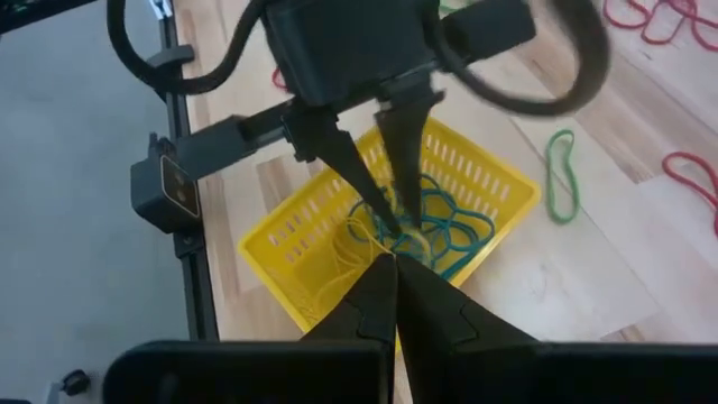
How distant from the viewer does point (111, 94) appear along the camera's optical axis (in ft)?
5.847

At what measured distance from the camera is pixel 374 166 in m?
0.269

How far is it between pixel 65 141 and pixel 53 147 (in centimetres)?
5.9

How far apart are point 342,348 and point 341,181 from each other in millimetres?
221

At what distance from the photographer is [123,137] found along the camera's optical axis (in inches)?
63.47

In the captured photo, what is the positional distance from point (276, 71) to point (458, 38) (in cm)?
25.7

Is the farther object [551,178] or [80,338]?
[80,338]

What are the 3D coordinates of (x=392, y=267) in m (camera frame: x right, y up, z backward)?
(0.008, -0.016, -0.093)

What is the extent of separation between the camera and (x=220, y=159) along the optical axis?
18.1 cm

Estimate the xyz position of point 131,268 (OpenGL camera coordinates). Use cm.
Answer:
(-80.6, -22.4, -127.3)

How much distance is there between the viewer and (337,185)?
25.4cm

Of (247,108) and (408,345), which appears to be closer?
(408,345)

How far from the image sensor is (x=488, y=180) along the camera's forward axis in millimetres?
236

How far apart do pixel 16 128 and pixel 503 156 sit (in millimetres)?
2344

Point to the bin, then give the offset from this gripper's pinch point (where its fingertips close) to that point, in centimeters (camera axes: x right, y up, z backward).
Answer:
(286,253), offset (-6.2, -1.5, -14.3)

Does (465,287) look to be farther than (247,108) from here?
No

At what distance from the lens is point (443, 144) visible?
24.8 cm

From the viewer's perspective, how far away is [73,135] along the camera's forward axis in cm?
167.4
